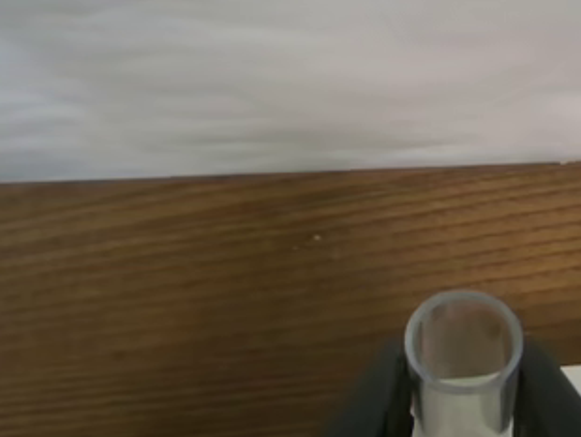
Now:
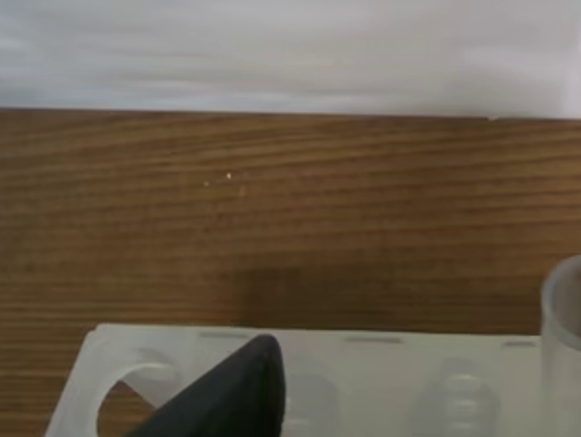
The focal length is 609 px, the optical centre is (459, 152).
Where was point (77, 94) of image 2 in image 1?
[130, 162]
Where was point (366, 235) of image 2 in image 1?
[474, 286]
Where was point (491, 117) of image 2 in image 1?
[560, 161]
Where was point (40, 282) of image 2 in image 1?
[134, 370]
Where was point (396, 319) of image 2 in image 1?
hidden
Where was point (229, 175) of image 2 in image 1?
[315, 237]
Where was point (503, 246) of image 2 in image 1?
out of view
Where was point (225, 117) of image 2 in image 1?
[295, 177]
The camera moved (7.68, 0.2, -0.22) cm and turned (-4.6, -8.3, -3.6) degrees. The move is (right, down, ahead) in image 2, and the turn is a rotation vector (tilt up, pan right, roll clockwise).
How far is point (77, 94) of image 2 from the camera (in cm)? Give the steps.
Same point in image 1: (130, 162)
Lens distortion: small
Without the rotation = (130, 162) rotated by (4.6, 8.3, 3.6) degrees = (237, 97)
Shift in x = 237 - 77 = 160 px
Pixels from centre = 237 - 459 = -222 px
Depth = (focal length · move right - pixels from centre · move ahead) / shift = (609 · 7.68 - (-222) · (-0.22)) / 160 = (4677.12 - 48.84) / 160 = 4628.28 / 160 = 28.9 cm
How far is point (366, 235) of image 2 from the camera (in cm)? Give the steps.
Same point in image 1: (474, 286)
Lens distortion: small
Without the rotation = (474, 286) rotated by (4.6, 8.3, 3.6) degrees = (555, 240)
Shift in x = 555 - 366 = 189 px
Pixels from centre = 555 - 459 = 96 px
Depth = (focal length · move right - pixels from centre · move ahead) / shift = (609 · 7.68 - 96 · (-0.22)) / 189 = (4677.12 - (-21.12)) / 189 = 4698.24 / 189 = 24.9 cm
